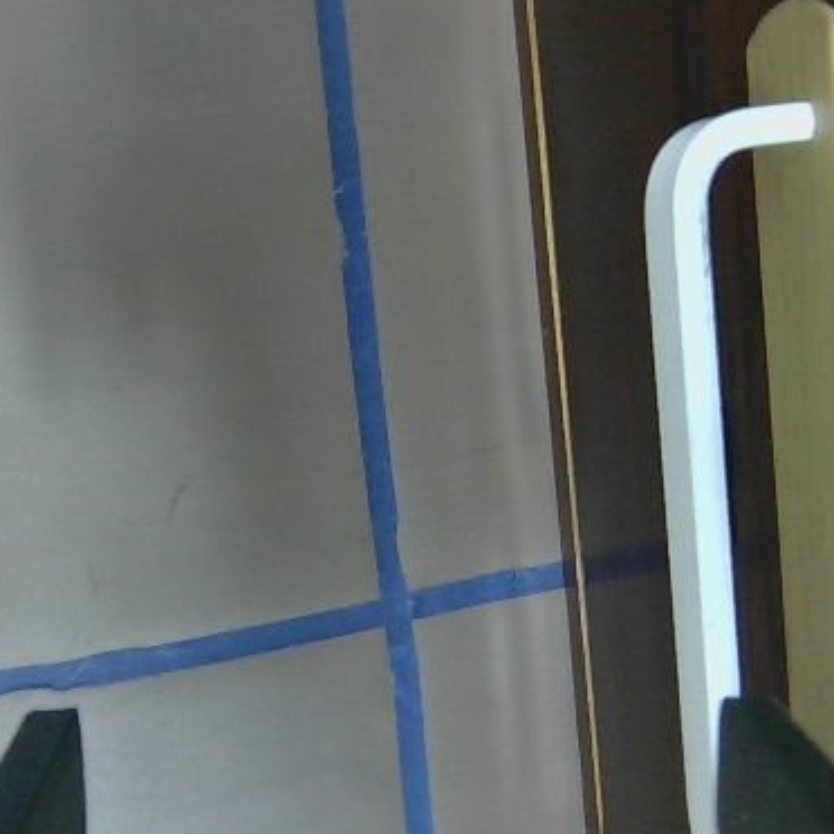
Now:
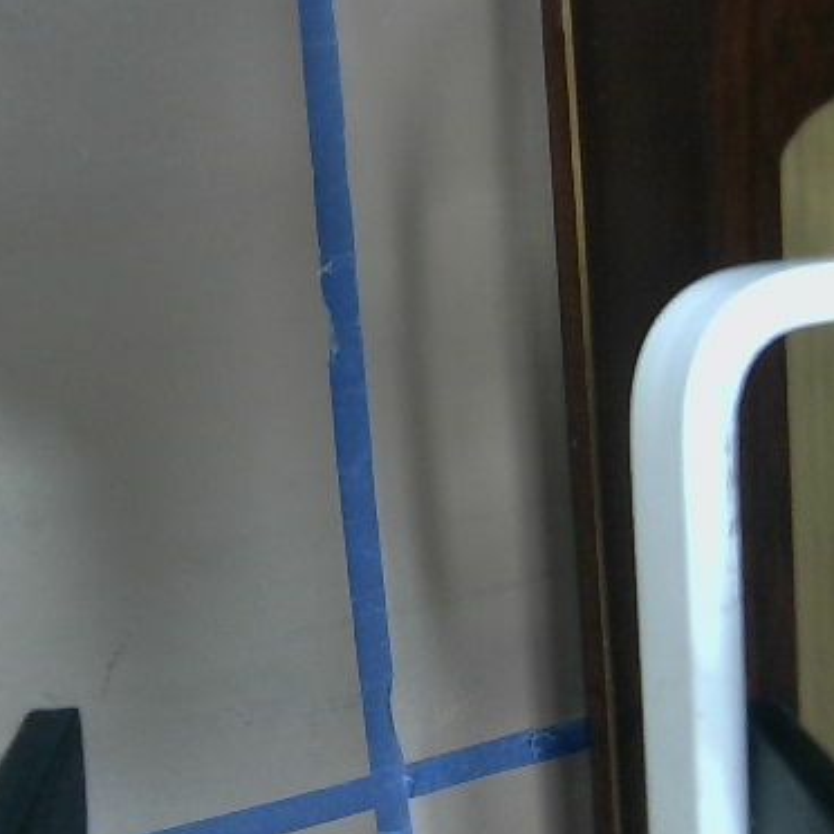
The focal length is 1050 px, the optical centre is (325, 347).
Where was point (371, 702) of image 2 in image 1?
[380, 540]
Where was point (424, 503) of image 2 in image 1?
[421, 380]
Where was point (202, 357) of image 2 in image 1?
[241, 260]
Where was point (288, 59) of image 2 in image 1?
[304, 27]
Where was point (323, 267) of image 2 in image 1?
[336, 190]
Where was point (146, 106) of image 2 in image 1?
[196, 66]
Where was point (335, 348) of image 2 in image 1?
[346, 254]
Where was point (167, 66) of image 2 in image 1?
[211, 34]
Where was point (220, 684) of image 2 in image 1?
[259, 520]
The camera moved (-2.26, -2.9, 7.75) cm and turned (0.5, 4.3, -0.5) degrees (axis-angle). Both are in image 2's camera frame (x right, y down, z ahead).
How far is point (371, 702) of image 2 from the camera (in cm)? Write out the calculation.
In image 1: (380, 540)
Lens distortion: small
Without the rotation = (380, 540) rotated by (-0.5, -4.3, 0.5) degrees = (299, 549)
Shift in y = 549 - 702 = -153 px
Pixels from centre = 549 - 347 = 202 px
Depth = (focal length · move down - pixels from centre · move ahead) / shift = (1050 · (-2.9) - 202 · 7.75) / (-153) = (-3045 - 1565.5) / (-153) = -4610.5 / (-153) = 30.1 cm
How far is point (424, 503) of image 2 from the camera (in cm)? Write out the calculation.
In image 1: (421, 380)
Lens distortion: small
Without the rotation = (421, 380) rotated by (-0.5, -4.3, 0.5) degrees = (342, 390)
Shift in y = 390 - 503 = -113 px
Pixels from centre = 390 - 347 = 43 px
Depth = (focal length · move down - pixels from centre · move ahead) / shift = (1050 · (-2.9) - 43 · 7.75) / (-113) = (-3045 - 333.25) / (-113) = -3378.25 / (-113) = 29.9 cm
